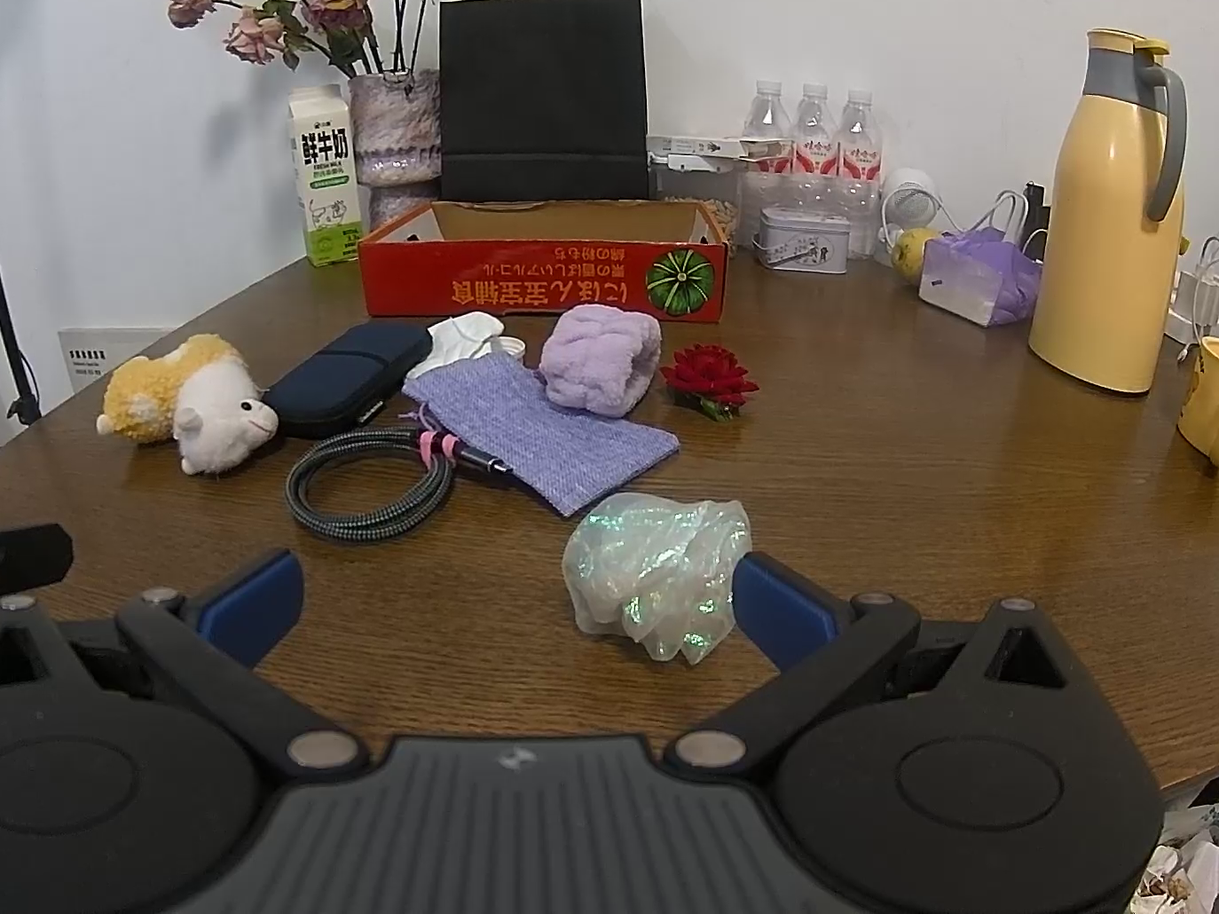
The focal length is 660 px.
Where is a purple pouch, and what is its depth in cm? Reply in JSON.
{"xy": [545, 445], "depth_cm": 35.4}
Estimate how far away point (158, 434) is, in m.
0.391
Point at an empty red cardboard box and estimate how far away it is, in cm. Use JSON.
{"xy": [545, 285], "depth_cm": 57.0}
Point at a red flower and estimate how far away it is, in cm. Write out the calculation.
Position in the image: (709, 378)
Edges: (673, 352), (740, 408)
Size in pixels = √((740 − 673)² + (408 − 352)²) = 87 px
Real size ≈ 5.7 cm
Distance from the camera = focal length × real size / size in pixels = 660 × 5.7 / 87 = 43.2 cm
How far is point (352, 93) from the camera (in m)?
0.773
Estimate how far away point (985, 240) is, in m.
0.562
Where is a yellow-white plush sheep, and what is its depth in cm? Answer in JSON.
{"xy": [189, 402], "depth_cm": 35.8}
